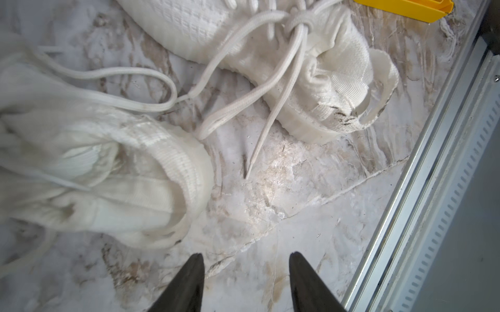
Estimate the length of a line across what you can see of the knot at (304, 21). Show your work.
Real span: about 1.5 cm
Endpoints: (286, 23), (314, 21)
Apparent span = sqrt((314 - 286)^2 + (23 - 21)^2) = 28 px
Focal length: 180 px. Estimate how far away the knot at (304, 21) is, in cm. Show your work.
Depth = focal length * real span / apparent span = 180 * 1.5 / 28 = 9.6 cm
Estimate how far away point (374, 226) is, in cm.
22.6
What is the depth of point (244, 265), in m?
0.18
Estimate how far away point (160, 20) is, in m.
0.12
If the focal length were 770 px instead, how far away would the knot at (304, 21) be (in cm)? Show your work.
Depth = focal length * real span / apparent span = 770 * 1.5 / 28 = 41.2 cm
